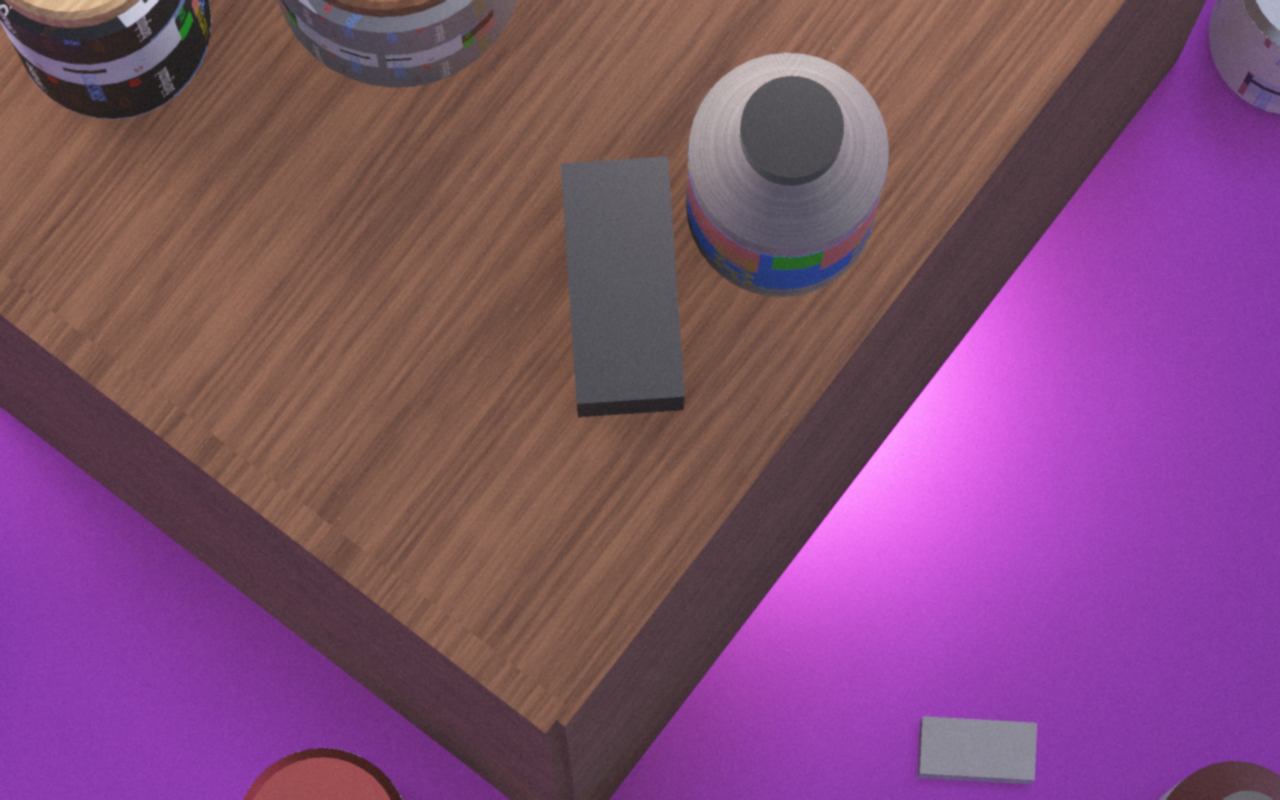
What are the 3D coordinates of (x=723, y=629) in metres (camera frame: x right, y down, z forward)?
(0.032, 0.088, 2.165)

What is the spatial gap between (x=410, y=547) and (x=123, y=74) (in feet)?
0.567

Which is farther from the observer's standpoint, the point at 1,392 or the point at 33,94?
the point at 1,392

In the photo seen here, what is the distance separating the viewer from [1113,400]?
228.8 cm

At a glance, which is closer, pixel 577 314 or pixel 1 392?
pixel 577 314

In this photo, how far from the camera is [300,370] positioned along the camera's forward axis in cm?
175.6

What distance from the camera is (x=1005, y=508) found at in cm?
228.2

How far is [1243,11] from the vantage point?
2.197 meters

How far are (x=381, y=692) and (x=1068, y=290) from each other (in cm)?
32.6

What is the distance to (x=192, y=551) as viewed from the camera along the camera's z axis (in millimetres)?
2254

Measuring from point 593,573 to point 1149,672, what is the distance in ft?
1.874

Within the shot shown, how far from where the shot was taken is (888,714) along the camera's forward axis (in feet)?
7.447

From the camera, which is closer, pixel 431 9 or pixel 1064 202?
pixel 431 9

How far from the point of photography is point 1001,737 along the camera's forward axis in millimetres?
2246

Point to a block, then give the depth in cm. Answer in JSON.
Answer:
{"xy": [622, 287], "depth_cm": 172.9}

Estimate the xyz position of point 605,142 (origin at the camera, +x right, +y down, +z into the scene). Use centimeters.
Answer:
(-1.1, -8.0, 176.6)

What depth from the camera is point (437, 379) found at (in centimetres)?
175.6

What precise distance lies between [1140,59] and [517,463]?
1.341 ft
